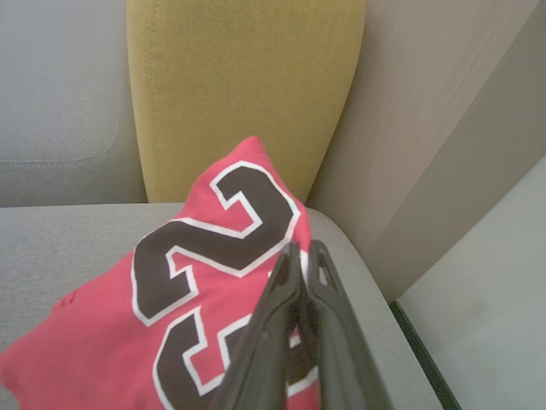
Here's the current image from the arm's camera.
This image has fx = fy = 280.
Operator: Estimate the distance between the camera and the surface at x=409, y=25. Use inches.
Robot: 13.2 inches
Operator: distance from camera to the yellow backrest near x=243, y=85? Use inches.
Robot: 14.8 inches
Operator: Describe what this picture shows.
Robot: A gripper with dark jaws is at a pinkish-red piece of fabric with dark, white-outlined numbers, on a grey seat with a yellow cushion behind it.
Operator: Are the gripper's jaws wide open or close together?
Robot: The tips of the gripper's jaws are close together.
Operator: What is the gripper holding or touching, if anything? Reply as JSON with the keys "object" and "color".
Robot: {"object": "fabric with large numbers on it", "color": "pinkish red"}
Operator: Find the distance between the surface at x=415, y=249 and the camera. Use inches.
Robot: 18.4 inches
Operator: Which one is deeper in the image, the surface at x=375, y=185 or the surface at x=230, y=66?
Robot: the surface at x=375, y=185
